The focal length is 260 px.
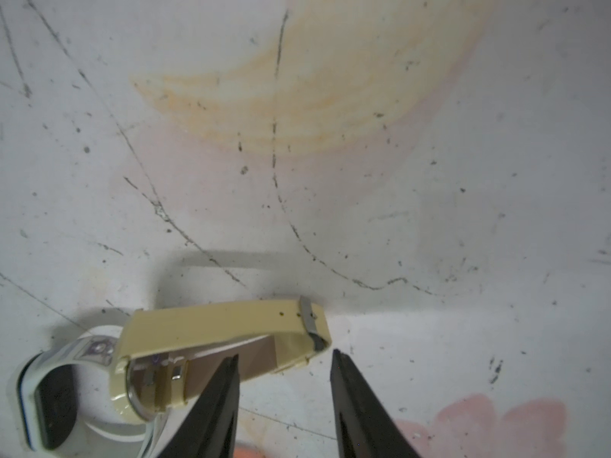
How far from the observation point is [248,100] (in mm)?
90

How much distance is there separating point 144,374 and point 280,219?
76mm

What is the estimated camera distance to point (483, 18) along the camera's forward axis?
0.290ft

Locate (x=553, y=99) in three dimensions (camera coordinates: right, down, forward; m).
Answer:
(0.086, -0.042, 0.097)

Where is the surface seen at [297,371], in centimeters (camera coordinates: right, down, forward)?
(-0.5, 6.3, 12.4)

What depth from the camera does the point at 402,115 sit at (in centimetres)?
9.5

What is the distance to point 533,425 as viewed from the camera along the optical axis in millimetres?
140

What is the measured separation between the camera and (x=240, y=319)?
94 mm

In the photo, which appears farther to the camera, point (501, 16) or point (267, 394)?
point (267, 394)

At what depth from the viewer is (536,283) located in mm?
118

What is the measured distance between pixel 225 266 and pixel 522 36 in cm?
13.1

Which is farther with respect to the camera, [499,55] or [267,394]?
[267,394]

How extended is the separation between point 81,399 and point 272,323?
0.390 feet

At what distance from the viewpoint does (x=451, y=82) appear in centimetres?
9.3

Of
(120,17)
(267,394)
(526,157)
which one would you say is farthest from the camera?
(267,394)

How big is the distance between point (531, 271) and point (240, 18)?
145 millimetres

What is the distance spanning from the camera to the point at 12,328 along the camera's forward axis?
4.34 inches

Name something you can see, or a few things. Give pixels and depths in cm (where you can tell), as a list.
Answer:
- cream watch (222, 329): 9.0 cm
- white fitness band (50, 396)
